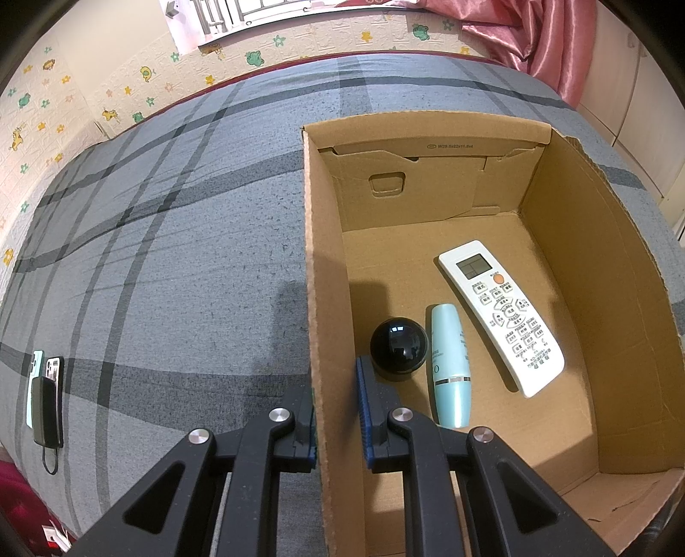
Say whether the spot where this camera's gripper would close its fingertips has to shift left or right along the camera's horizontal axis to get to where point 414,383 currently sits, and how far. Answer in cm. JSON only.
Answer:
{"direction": "right", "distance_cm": 5.5}

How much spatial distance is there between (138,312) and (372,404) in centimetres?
29.3

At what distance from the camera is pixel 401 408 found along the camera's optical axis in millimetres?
81

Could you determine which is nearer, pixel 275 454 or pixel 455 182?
pixel 275 454

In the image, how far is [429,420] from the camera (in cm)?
7.4

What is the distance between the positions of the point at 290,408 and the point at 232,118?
58.1 cm

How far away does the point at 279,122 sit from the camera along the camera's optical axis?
1.262ft

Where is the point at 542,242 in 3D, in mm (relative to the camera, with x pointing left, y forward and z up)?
(-205, 203, 55)

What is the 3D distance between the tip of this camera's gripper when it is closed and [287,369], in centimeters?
8.0

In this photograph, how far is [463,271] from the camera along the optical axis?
0.20m

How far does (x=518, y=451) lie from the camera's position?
0.14m

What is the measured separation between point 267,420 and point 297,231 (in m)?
0.21

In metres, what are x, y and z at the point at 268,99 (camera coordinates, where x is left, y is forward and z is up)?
(0.152, 0.445, 0.432)

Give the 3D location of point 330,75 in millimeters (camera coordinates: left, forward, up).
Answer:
(18, 462, 526)

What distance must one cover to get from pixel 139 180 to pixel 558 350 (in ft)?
2.30

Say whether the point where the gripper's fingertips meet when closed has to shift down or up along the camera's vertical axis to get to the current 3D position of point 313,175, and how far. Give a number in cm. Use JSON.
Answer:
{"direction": "up", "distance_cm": 10.2}

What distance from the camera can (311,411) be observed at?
7.9 centimetres

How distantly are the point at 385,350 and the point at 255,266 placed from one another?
0.15 metres

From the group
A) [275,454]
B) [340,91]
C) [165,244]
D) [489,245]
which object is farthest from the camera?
[340,91]

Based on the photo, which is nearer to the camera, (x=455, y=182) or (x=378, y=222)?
(x=455, y=182)

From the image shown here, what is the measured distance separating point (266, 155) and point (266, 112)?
0.18 metres

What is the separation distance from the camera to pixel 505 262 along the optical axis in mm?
207

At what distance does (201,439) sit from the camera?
2.43 inches

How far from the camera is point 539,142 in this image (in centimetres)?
14.8

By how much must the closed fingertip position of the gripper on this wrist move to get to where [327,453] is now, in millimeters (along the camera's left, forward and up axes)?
(3, -60, -13)

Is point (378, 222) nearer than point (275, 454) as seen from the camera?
No

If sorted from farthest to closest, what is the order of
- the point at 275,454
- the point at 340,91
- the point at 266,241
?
the point at 340,91 > the point at 266,241 > the point at 275,454
